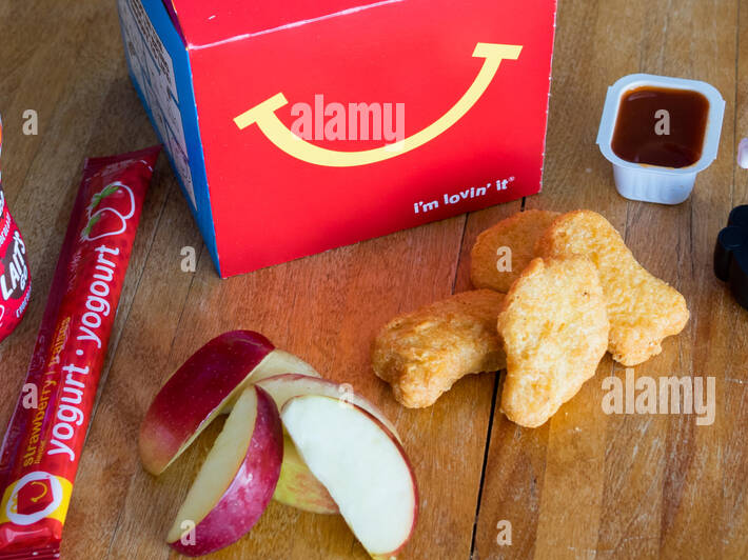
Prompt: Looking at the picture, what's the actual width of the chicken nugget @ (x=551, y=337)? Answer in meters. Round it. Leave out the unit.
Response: 0.03

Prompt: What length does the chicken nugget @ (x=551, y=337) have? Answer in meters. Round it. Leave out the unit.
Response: 0.05

